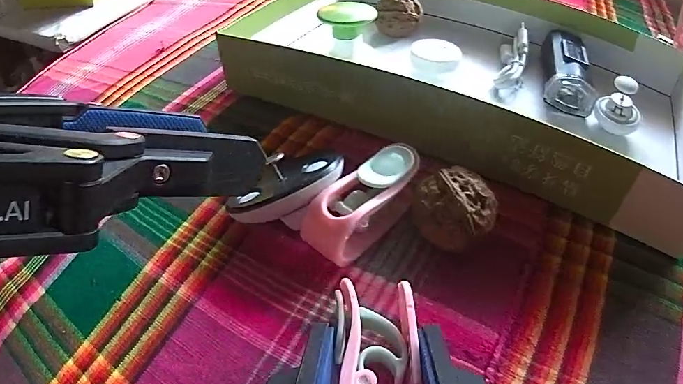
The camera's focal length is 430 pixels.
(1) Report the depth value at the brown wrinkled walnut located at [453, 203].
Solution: The brown wrinkled walnut located at [453, 203] sits about 13.8 centimetres away.
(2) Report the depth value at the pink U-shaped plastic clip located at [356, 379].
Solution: The pink U-shaped plastic clip located at [356, 379] sits about 10.7 centimetres away.
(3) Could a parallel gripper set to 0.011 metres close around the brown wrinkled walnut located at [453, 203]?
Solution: Nope.
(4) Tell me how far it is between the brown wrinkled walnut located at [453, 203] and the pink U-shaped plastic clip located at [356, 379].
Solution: I get 6.4 centimetres.
